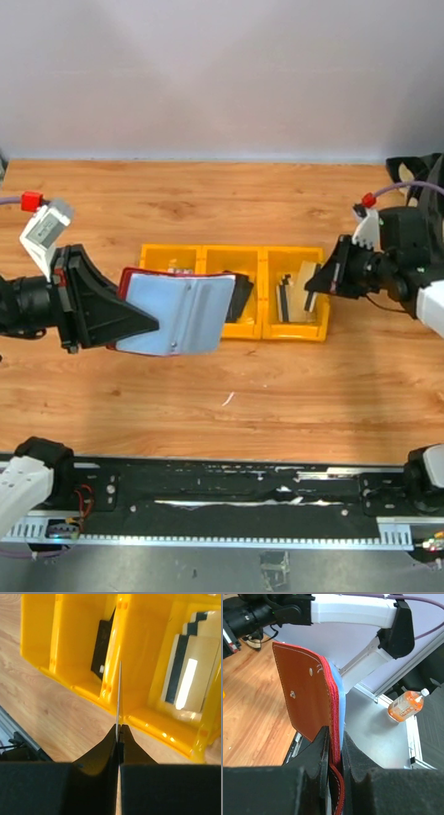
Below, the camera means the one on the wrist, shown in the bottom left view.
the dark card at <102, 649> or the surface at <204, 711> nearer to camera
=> the surface at <204, 711>
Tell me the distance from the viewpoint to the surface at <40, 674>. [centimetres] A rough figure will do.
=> 51 centimetres
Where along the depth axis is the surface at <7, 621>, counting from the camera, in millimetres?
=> 609 millimetres
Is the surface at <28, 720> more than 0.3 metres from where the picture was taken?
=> yes
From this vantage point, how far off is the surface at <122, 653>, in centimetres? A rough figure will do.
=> 21 centimetres
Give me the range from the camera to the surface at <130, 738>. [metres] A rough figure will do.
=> 0.11 metres
